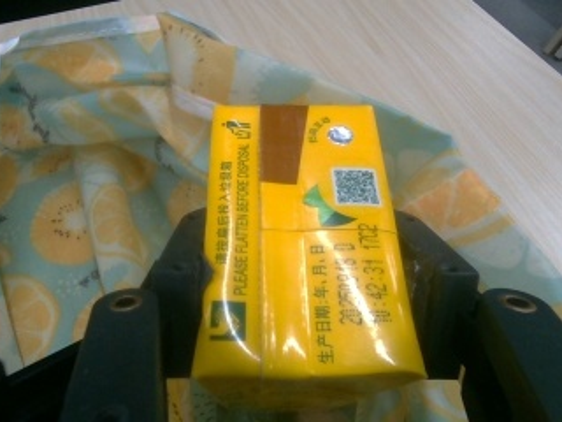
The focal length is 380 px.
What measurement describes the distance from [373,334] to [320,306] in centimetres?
1.1

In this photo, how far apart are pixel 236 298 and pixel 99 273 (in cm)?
13.2

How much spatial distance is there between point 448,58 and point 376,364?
10.89 inches

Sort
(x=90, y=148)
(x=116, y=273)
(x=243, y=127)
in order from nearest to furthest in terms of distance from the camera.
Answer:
(x=243, y=127)
(x=116, y=273)
(x=90, y=148)

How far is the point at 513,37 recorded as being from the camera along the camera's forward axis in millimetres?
303

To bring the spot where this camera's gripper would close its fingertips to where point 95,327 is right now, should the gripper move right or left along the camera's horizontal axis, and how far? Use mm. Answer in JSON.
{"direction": "left", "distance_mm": 32}

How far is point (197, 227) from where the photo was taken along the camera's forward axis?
0.089 metres

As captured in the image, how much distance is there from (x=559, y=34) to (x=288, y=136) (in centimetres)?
158.9

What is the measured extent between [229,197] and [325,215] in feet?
0.070

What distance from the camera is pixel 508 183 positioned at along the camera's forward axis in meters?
0.229

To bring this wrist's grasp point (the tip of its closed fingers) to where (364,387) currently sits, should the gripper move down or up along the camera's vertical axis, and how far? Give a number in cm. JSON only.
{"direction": "down", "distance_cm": 2.8}

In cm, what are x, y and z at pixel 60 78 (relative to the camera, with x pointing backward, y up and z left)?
(-16.2, 5.8, 9.7)

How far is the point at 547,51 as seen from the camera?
1319 millimetres

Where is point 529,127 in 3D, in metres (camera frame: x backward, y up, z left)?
(-0.254, 0.054, -0.160)

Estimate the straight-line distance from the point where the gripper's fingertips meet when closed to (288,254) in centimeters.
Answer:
3.5

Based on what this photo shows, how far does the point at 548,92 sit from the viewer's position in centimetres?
27.4

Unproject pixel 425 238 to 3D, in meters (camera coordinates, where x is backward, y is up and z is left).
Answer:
(-0.088, -0.006, -0.033)

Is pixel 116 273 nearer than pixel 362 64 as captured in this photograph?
Yes

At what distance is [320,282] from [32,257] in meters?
0.166

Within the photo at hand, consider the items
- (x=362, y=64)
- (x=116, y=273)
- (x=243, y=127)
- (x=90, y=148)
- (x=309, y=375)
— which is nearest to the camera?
(x=309, y=375)

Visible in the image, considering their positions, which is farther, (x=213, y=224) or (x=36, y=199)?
(x=36, y=199)

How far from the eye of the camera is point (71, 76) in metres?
0.162

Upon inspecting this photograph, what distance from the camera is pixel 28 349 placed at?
157 millimetres

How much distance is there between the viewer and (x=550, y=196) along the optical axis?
0.227 m

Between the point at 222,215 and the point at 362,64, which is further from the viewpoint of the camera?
the point at 362,64

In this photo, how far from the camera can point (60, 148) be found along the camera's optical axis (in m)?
0.199

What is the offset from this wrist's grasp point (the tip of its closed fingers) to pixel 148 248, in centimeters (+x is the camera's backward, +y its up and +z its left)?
(-6.6, -1.1, 6.6)
